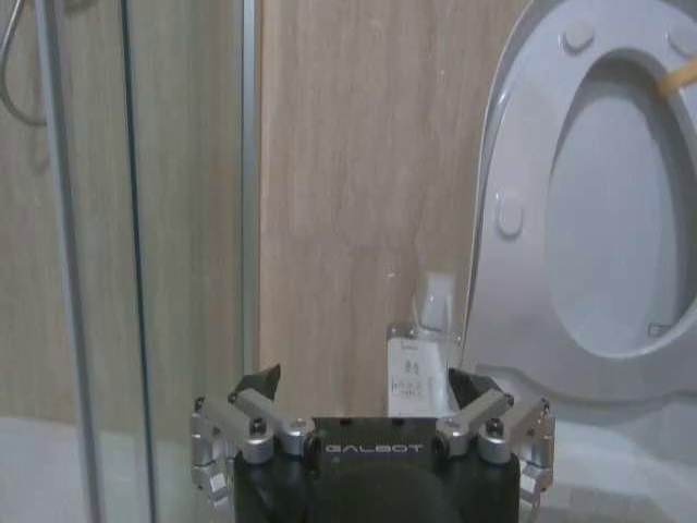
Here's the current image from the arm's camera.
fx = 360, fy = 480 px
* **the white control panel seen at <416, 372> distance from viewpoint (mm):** 475
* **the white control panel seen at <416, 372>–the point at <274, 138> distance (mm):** 489
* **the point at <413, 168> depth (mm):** 748
